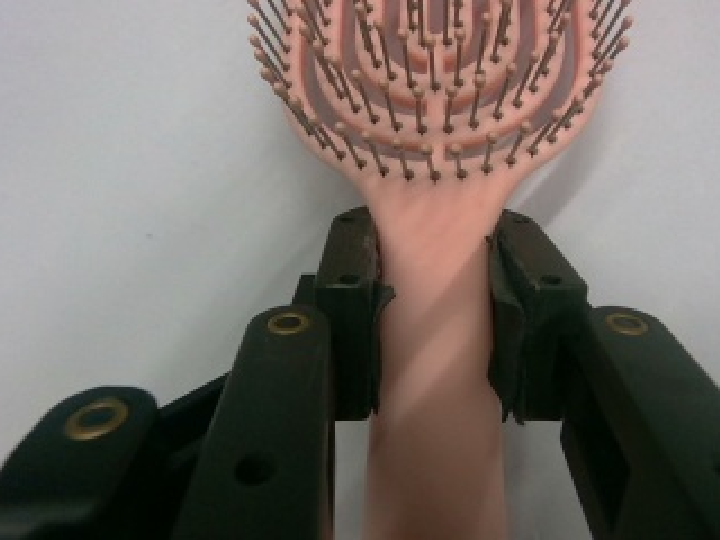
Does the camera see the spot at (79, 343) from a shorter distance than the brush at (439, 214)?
Nope
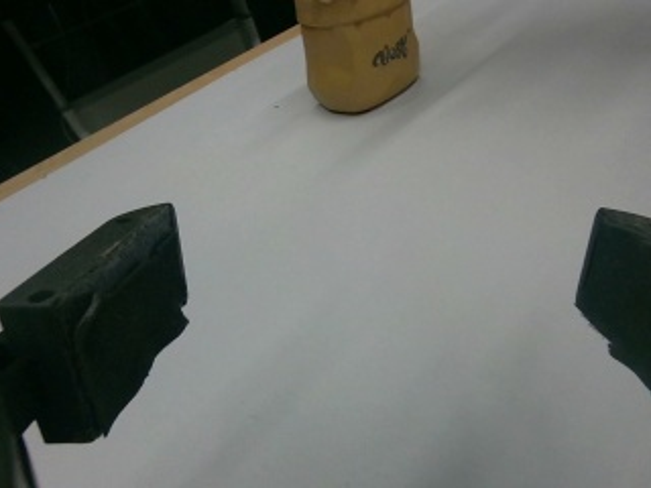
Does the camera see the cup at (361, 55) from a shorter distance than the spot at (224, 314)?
Nope
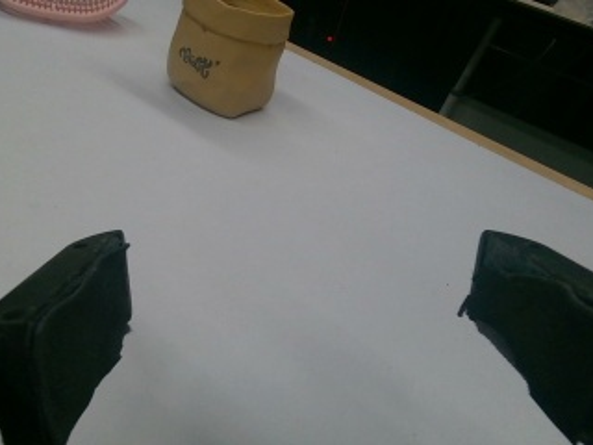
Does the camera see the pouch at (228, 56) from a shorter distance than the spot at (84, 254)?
Nope
